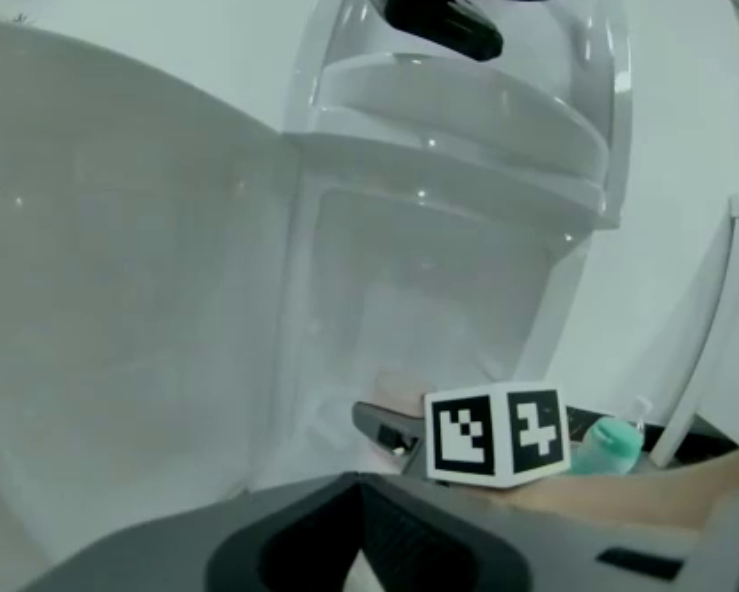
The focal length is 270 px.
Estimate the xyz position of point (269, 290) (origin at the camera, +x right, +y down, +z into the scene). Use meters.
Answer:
(-0.092, -0.007, 0.239)

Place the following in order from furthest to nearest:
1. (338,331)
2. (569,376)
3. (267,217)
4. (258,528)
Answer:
(569,376), (338,331), (267,217), (258,528)

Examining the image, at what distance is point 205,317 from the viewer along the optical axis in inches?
7.41

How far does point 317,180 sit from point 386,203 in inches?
2.64

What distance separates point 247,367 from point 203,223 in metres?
0.14

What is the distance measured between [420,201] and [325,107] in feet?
0.36

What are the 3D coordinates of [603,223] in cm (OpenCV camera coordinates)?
(20.6, -7.3, 19.7)

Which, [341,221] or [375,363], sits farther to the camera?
[375,363]

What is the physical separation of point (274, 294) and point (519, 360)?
260 mm

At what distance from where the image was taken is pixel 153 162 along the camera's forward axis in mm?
126

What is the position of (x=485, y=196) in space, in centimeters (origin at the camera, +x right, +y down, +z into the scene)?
(10.2, -9.1, 22.7)

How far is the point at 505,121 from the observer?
0.17 m

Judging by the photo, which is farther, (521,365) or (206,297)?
(521,365)

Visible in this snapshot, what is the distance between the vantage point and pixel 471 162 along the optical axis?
191 millimetres

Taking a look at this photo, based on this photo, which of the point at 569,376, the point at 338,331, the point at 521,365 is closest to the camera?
the point at 521,365

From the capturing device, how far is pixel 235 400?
0.23 m

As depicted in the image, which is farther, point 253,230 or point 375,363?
point 375,363

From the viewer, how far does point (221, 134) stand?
0.15 metres

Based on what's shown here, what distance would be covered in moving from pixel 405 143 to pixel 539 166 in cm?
10.4

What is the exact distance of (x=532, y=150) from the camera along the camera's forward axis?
0.18m

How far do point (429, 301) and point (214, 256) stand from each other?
0.921 ft

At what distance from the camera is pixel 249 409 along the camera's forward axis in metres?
0.25

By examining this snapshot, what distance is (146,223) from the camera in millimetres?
134
